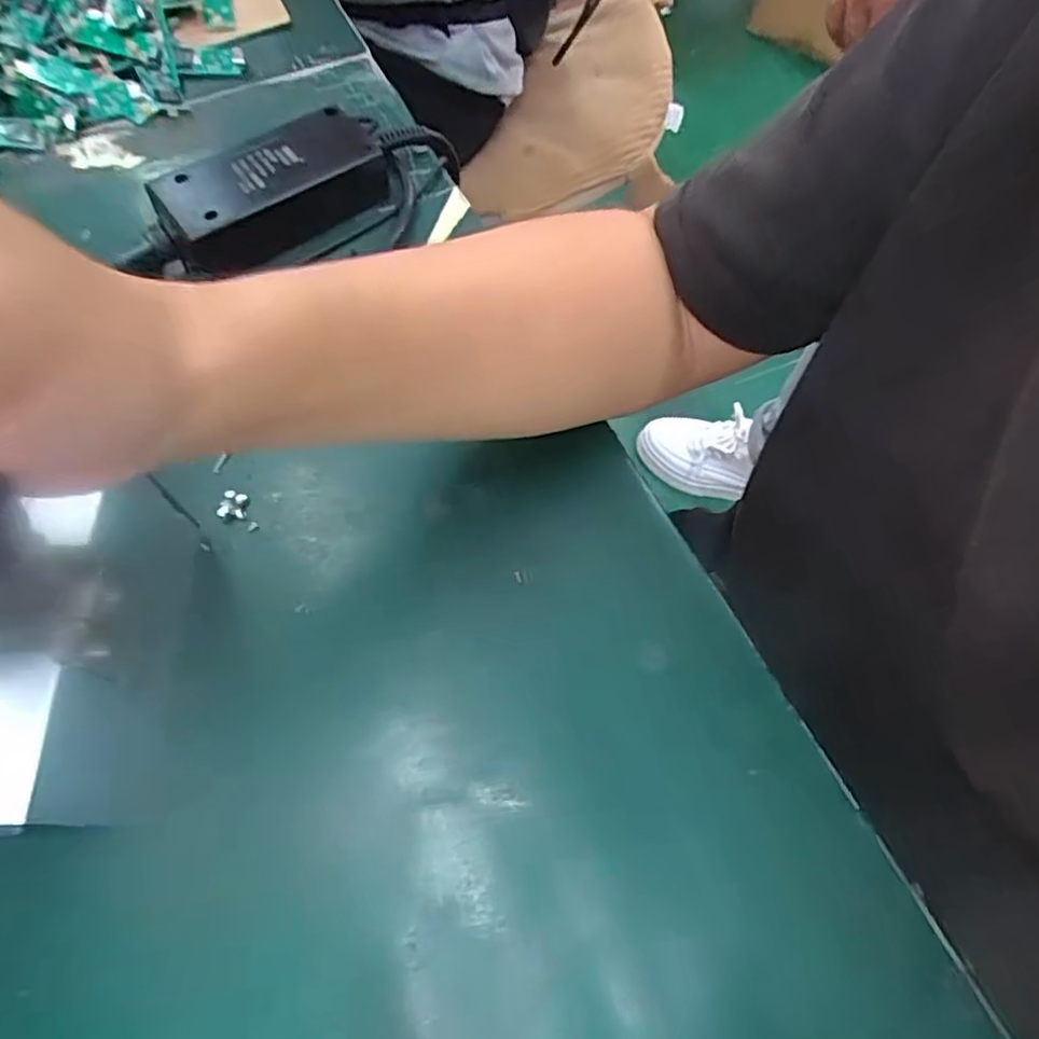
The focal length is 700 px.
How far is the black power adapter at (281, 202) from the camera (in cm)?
37.6
